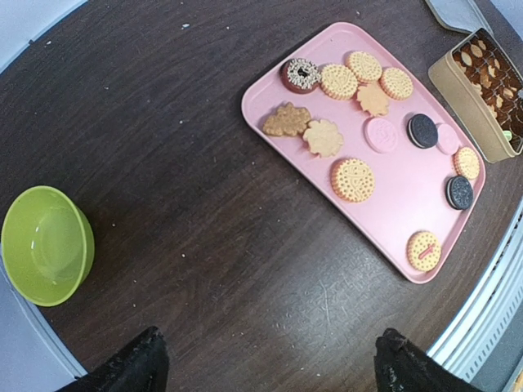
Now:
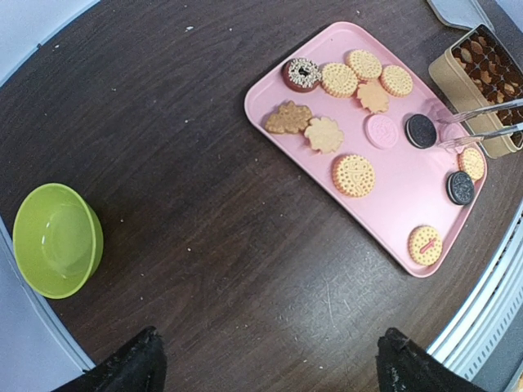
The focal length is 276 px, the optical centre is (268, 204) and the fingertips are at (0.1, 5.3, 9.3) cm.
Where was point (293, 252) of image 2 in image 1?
[291, 259]
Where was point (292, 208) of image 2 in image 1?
[289, 213]
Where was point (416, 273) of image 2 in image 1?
[414, 280]
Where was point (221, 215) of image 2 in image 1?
[216, 220]
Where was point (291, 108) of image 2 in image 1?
[289, 109]
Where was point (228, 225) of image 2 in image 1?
[224, 231]
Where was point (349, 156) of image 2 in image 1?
[348, 160]
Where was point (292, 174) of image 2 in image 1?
[290, 178]
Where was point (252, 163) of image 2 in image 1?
[249, 166]
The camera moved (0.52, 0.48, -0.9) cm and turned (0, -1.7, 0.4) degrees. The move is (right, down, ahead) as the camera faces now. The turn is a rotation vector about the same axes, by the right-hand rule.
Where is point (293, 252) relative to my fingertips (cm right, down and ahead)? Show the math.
Same point in image 1: (291, 259)
Lens distortion: small
With the camera's turn undone = (291, 259) rotated by (0, 1.7, -0.4) degrees = (300, 259)
Parallax in x = 300 − 293 = 7 px, too small to triangulate
Estimated depth ≈ 28.5 cm
Right of the camera = (x − centre x) × depth / focal length = (293 − 268) × 28.5 / 276 = 2.6 cm
Down from the camera = (y − centre y) × depth / focal length = (252 − 204) × 28.5 / 276 = 5.0 cm
From the fingertips = (right, down, depth) − fingertips = (2.6, 5.0, 28.5) − (0.1, 5.3, 9.3) = (2.5, -0.3, 19.2) cm
Would closing now pinch that exact spot? no
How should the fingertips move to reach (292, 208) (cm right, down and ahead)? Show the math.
Same point in image 1: (289, 213)
Lens distortion: small
With the camera's turn undone = (289, 213) rotated by (0, 1.7, -0.4) degrees = (297, 213)
Parallax in x = 297 − 292 = 5 px, too small to triangulate
Estimated depth ≈ 29.0 cm
Right of the camera = (x − centre x) × depth / focal length = (292 − 268) × 29.0 / 276 = 2.5 cm
Down from the camera = (y − centre y) × depth / focal length = (208 − 204) × 29.0 / 276 = 0.4 cm
From the fingertips = (right, down, depth) − fingertips = (2.5, 0.4, 29.0) − (0.1, 5.3, 9.3) = (2.4, -4.9, 19.7) cm
Would closing now pinch that exact spot? no
